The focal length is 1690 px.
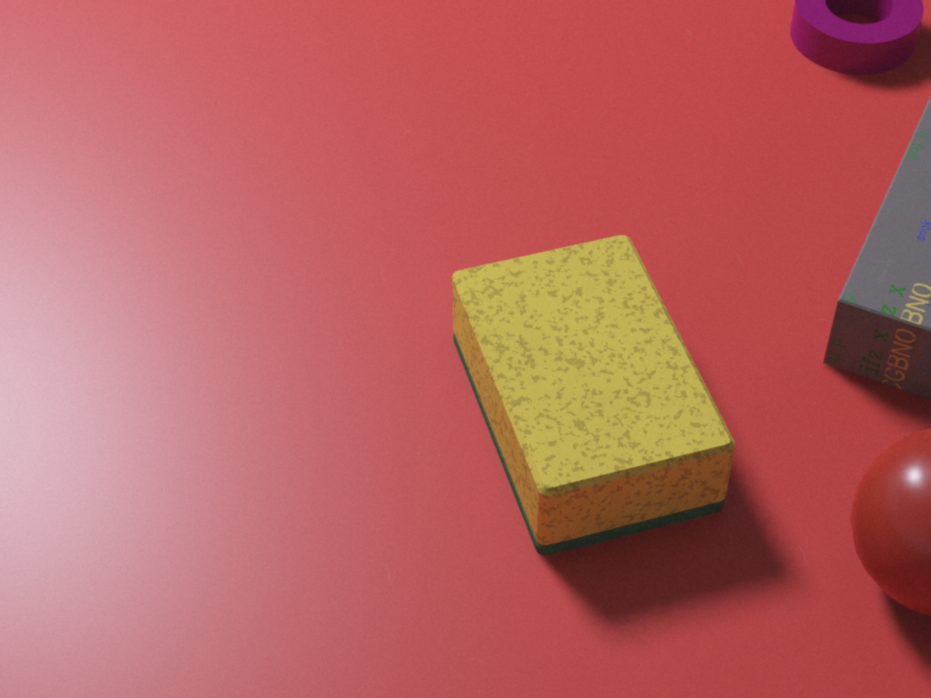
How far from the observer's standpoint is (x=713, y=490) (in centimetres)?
61.5

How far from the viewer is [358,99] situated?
2.576 feet

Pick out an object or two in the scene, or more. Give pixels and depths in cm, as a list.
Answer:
- sponge (589,394): 61.5 cm

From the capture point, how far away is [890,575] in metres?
0.57

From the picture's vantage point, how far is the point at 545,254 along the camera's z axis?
0.66m

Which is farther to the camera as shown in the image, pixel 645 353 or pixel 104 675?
pixel 645 353

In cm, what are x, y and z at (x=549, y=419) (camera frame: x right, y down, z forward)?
(3.0, 2.5, 60.7)

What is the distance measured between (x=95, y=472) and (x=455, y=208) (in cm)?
19.8

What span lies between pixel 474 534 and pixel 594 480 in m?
0.06

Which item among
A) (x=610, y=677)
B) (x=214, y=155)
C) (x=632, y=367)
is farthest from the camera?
(x=214, y=155)

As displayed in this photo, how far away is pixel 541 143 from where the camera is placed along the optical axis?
2.508 feet

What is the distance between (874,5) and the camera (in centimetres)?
81.6

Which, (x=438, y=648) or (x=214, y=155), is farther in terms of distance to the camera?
(x=214, y=155)

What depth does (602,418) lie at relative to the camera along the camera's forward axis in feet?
1.99

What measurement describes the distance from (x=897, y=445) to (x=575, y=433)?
0.368 feet

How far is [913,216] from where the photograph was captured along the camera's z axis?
0.68 metres

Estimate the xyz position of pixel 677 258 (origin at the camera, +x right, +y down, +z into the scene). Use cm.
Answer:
(9.0, -3.8, 71.6)

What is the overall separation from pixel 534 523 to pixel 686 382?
0.08m
